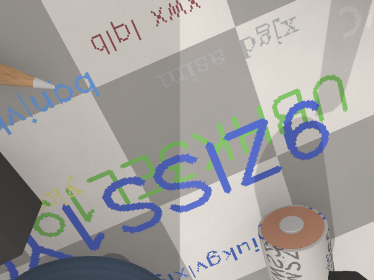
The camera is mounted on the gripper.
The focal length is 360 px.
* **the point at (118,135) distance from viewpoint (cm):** 12.5
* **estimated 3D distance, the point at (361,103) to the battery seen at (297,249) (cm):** 5.9
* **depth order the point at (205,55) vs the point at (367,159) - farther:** point at (367,159)
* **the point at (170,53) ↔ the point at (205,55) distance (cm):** 1.2
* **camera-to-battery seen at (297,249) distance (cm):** 12.5
